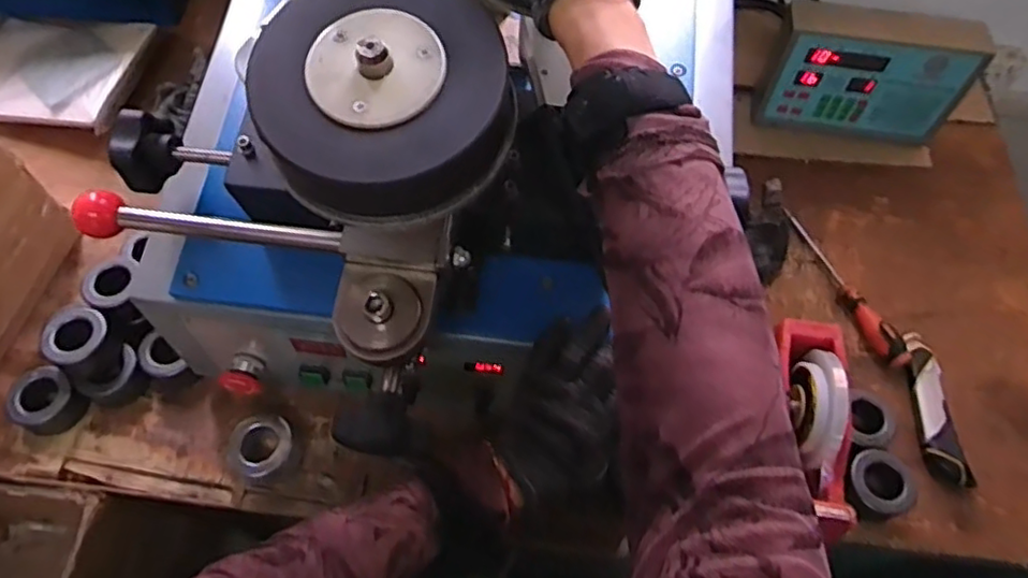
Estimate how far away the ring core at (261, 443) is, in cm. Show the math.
Edge pixels: (259, 414), (259, 481)
Physical span ~ 6.6 cm
Span in the image = 481 - 414 = 67 px
Focal length ~ 650 px
Distance = focal length * physical span / span in the image = 650 * 6.6 / 67 = 64.0 cm
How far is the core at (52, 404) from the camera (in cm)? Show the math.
Edge pixels: (21, 377), (68, 429)
Physical span ~ 7.1 cm
Span in the image = sqrt((68 - 21)**2 + (429 - 377)**2) = 70 px
Distance = focal length * physical span / span in the image = 650 * 7.1 / 70 = 65.9 cm
